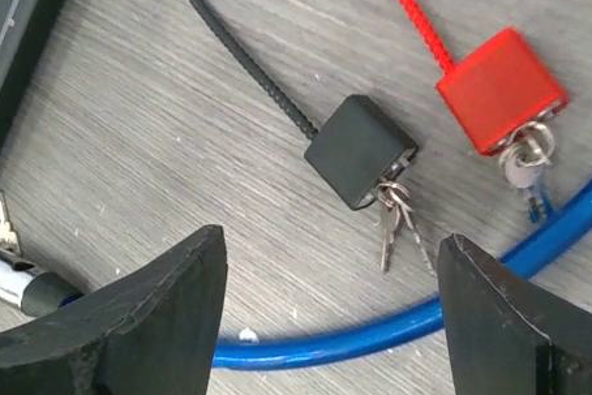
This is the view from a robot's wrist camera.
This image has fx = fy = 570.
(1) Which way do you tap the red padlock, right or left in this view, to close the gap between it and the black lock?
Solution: left
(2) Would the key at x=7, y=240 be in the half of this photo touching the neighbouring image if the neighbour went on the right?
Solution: no
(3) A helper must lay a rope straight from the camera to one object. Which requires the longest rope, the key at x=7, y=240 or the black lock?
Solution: the key
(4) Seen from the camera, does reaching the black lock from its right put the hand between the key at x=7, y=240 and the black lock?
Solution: no
